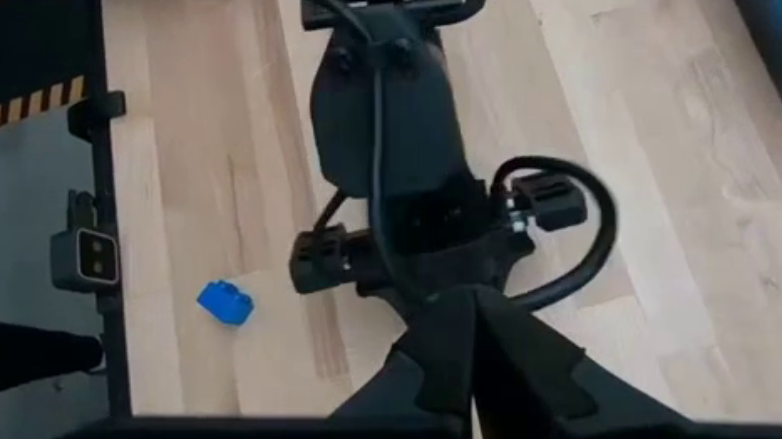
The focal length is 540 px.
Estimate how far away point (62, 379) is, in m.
1.324
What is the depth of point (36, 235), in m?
1.447
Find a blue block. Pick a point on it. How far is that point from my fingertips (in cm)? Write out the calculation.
Where the fingertips would meet: pixel (476, 302), depth ≈ 10.9 cm
Blue block: pixel (225, 300), depth ≈ 42.9 cm
Forward = object depth - fingertip depth = 42.9 - 10.9 = 32.0 cm
Right of the fingertips ≈ -16.7 cm
Down from the fingertips ≈ 5.3 cm
Total distance = √(forward² + right² + down²) = √(32.0² + (-16.7)² + 5.3²) = 36.5 cm
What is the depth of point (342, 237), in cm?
33.3
